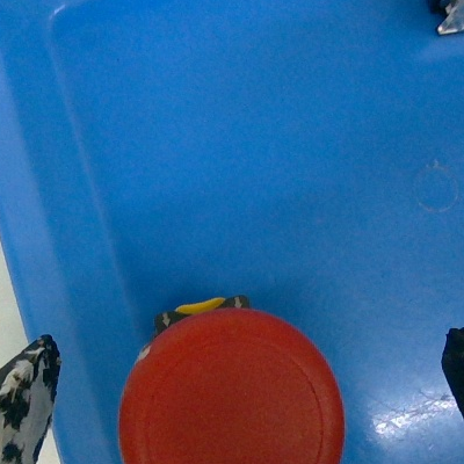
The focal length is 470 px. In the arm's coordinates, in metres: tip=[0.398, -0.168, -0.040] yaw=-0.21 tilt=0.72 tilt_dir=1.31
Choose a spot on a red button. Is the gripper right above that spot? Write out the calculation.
Red button: at (232, 418)
Going straight down, the gripper lands at: (257, 349)
Offset right in the image ≈ -0.007 m
Offset up in the image ≈ -0.010 m
Image right, in the arm's axes = (cos(yaw), sin(yaw)) = (cos(-0.21), sin(-0.21)) = (0.978, -0.208)
Image up, in the arm's axes = (-sin(yaw), cos(yaw)) = (0.208, 0.978)
Move = offset right × image right + offset up × image up = -0.007 × (0.978, -0.208) + (-0.010) × (0.208, 0.978) = (-0.009, -0.008) m
Goal = tip + move = (0.398, -0.168) + (-0.009, -0.008) = (0.389, -0.176) m
Length of the move = √((-0.009)² + (-0.008)²) = 0.012 m
Lined up (within 0.02 m)? 0.012 < 0.02, so yes
